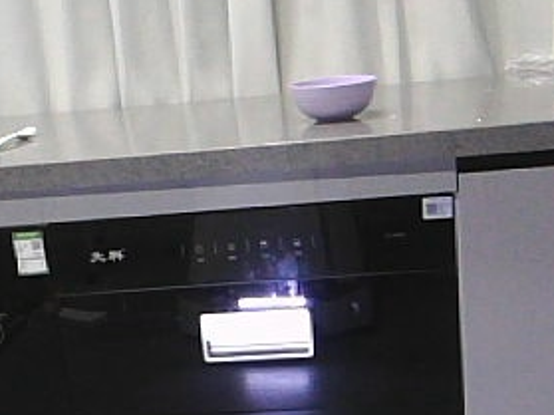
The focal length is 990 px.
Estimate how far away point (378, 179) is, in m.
1.34
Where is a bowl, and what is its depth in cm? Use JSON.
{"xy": [326, 98], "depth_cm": 143.2}
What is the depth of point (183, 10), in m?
1.90
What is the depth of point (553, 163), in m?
1.31
